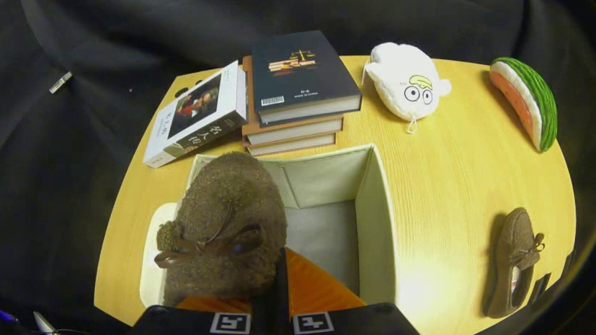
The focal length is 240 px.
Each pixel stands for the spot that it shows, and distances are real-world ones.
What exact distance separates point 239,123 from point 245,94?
0.241 feet

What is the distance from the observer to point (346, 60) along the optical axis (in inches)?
23.59

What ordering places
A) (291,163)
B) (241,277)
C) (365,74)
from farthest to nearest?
(365,74), (291,163), (241,277)

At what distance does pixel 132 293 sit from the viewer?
0.312m

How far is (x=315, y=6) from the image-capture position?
51.2cm

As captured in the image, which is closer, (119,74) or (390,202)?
(390,202)

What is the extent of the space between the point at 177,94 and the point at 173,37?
0.218m

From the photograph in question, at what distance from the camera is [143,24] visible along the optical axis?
0.478 metres

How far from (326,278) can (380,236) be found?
0.126 meters

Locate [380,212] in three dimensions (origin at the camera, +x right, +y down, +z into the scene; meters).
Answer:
(0.080, 0.050, 0.218)

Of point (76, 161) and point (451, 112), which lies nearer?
point (451, 112)

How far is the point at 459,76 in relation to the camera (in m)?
0.502

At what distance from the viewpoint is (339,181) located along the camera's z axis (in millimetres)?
291

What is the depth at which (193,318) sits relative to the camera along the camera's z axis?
0.062 m

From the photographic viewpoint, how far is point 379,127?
0.450 m

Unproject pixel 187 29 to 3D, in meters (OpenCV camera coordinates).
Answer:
(-0.319, -0.475, 0.535)

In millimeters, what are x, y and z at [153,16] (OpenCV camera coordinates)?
(-419, -516, 464)

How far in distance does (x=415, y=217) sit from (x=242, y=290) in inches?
13.20

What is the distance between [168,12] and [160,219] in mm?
652

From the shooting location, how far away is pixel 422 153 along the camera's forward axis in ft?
1.333

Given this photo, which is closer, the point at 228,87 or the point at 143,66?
the point at 228,87

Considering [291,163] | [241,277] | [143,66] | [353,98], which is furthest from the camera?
[143,66]

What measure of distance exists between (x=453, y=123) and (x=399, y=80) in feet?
0.564
